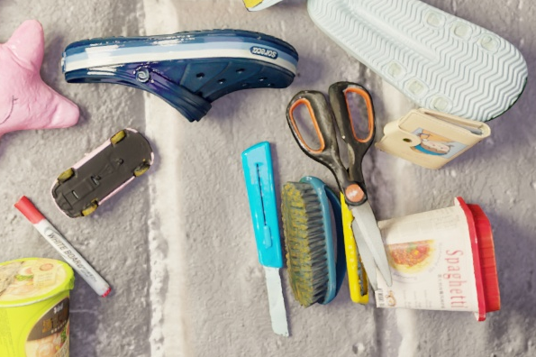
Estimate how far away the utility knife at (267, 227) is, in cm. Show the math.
Opposite edges: (255, 144), (278, 334)
True span across the view ≈ 21.6 cm
Span in the image = √((278 - 255)² + (334 - 144)²) = 191 px
Focal length ≈ 830 px
Depth = focal length · true span / span in the image = 830 · 21.6 / 191 = 93.9 cm
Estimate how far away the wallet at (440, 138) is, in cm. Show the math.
Opposite edges: (376, 145), (490, 128)
True span across the view ≈ 12.3 cm
Span in the image = √((490 - 376)² + (145 - 128)²) = 115 px
Depth = focal length · true span / span in the image = 830 · 12.3 / 115 = 88.8 cm
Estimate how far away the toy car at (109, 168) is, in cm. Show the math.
Opposite edges: (57, 206), (147, 139)
True span across the view ≈ 12.4 cm
Span in the image = √((147 - 57)² + (206 - 139)²) = 112 px
Depth = focal length · true span / span in the image = 830 · 12.4 / 112 = 91.9 cm
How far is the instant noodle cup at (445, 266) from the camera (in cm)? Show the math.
Opposite edges: (374, 289), (499, 289)
True span across the view ≈ 13.4 cm
Span in the image = 499 - 374 = 125 px
Depth = focal length · true span / span in the image = 830 · 13.4 / 125 = 89.0 cm
